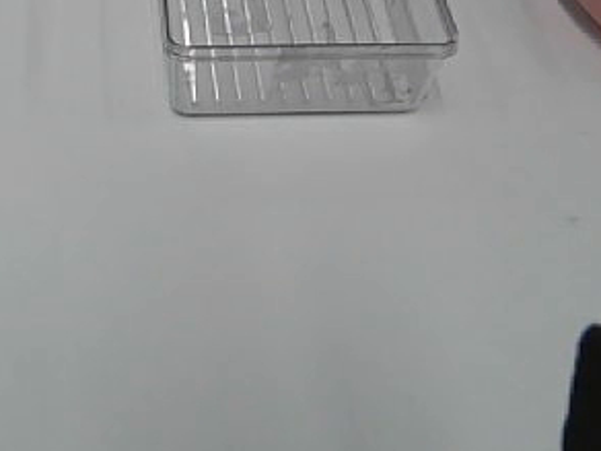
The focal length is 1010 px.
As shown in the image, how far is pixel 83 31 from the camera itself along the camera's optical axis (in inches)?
19.58

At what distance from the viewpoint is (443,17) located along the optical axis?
0.470 meters

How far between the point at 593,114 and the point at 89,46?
9.75 inches

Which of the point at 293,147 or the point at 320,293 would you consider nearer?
the point at 320,293

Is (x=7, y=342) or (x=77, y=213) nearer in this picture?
(x=7, y=342)

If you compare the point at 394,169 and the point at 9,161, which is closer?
the point at 9,161

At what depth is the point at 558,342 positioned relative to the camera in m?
0.433

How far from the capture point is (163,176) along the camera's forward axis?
17.76 inches

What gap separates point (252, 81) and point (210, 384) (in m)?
0.148

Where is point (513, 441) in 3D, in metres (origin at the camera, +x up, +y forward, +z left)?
(-0.079, 0.403, -0.077)

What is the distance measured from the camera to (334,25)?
0.528 meters

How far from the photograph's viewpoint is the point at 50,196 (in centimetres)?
43.4

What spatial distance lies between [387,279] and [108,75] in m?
0.166

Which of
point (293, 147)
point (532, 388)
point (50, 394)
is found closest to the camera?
point (50, 394)

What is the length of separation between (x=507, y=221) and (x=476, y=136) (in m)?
0.049

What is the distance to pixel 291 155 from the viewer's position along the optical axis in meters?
0.470

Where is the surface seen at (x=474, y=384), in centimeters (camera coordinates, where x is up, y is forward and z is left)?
(-6.0, 41.4, -6.6)

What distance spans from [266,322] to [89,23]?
7.47 inches

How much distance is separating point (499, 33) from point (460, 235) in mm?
138

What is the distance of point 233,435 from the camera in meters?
0.384

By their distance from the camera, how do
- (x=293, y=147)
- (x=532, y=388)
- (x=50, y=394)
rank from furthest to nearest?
1. (x=293, y=147)
2. (x=532, y=388)
3. (x=50, y=394)

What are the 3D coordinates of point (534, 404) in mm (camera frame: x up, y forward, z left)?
(-67, 414, -87)

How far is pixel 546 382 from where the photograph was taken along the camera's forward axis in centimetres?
42.0
